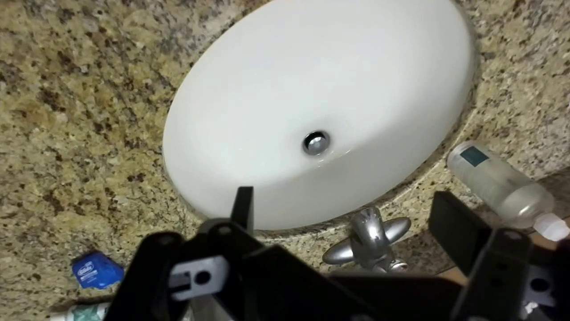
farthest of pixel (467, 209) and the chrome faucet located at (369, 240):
The chrome faucet located at (369, 240)
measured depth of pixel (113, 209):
404 mm
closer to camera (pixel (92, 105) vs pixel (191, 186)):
Pixel (92, 105)
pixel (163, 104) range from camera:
344 mm
